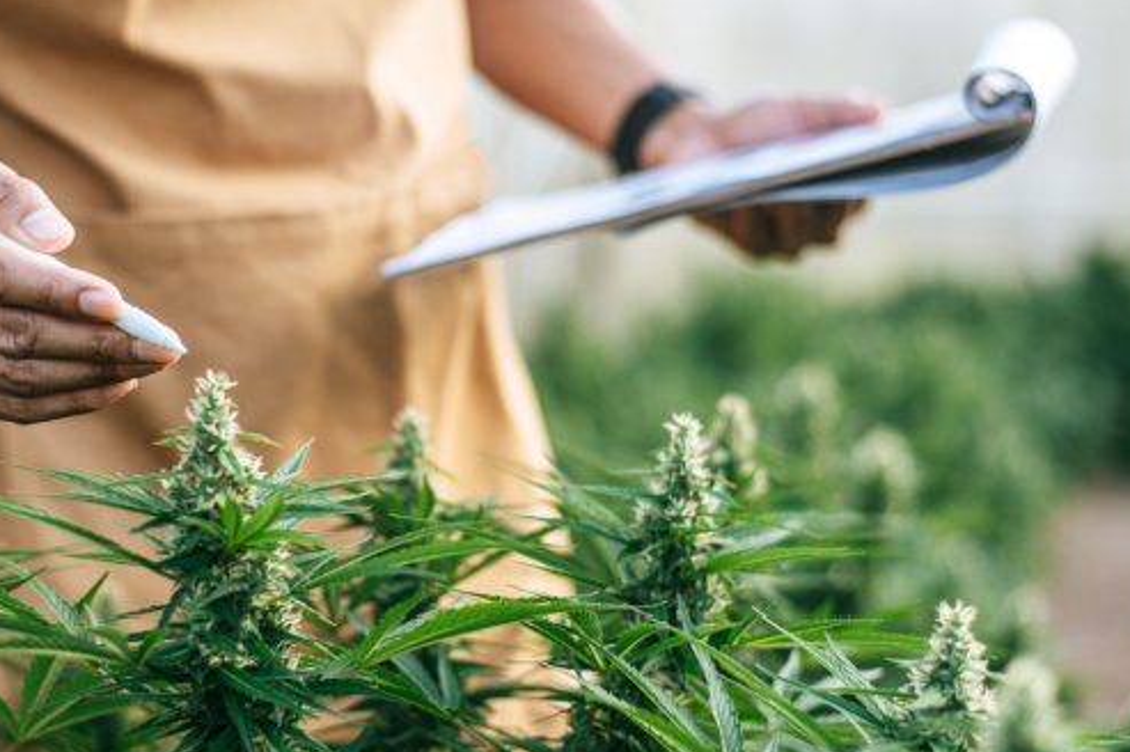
- larger object (the flower cluster located at (679,530) vs the white paper sheet located at (801,163)): The white paper sheet.
- the flower cluster located at (679,530) - width: 33 mm.
- d(the flower cluster located at (679,530), the white paper sheet located at (801,163)): 333 mm.
- the flower cluster located at (679,530) depth (from camera): 931 mm.
